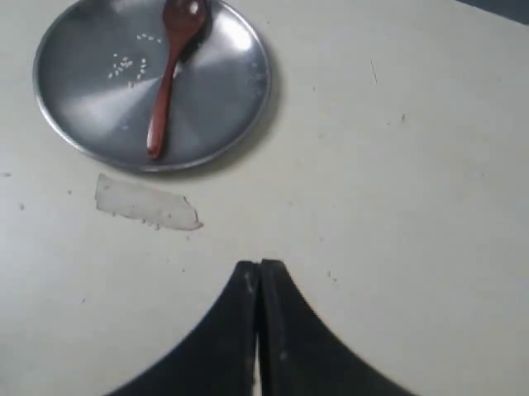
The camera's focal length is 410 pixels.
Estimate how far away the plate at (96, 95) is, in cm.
34.2
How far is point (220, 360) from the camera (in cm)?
6.8
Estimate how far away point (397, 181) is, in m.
0.356
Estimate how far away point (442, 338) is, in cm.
30.8
